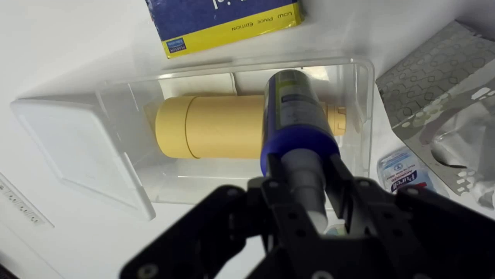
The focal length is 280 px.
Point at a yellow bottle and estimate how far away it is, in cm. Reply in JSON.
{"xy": [224, 126], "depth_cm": 37.4}
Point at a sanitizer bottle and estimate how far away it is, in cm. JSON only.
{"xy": [401, 170], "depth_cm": 38.2}
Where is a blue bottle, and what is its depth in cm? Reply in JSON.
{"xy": [299, 108], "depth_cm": 19.2}
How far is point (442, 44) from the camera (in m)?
0.30
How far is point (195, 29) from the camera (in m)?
0.36
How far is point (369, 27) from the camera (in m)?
0.35
